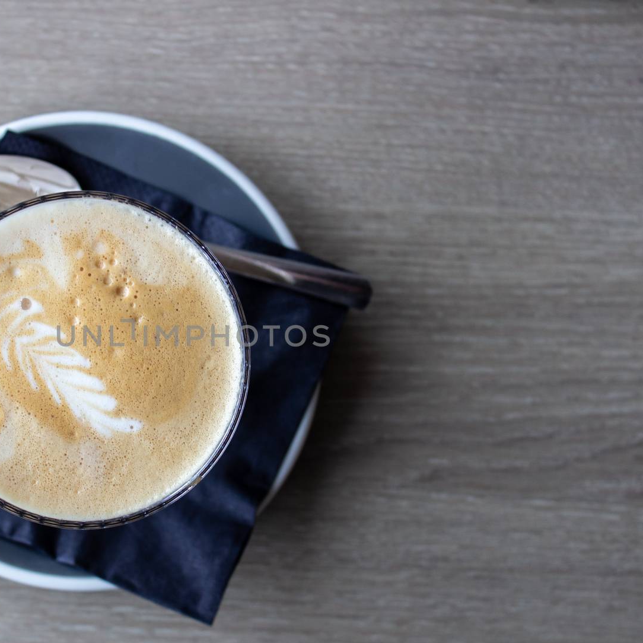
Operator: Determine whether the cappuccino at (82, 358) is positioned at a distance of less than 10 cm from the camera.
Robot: no
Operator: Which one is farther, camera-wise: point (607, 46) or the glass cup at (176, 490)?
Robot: point (607, 46)
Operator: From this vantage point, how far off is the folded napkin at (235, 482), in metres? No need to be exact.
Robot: 0.31 m
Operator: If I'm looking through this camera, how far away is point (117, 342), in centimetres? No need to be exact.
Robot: 28 cm
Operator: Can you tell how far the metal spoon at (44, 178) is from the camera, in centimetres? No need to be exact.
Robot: 31 cm
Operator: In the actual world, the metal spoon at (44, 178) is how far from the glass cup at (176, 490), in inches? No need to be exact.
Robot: 4 in
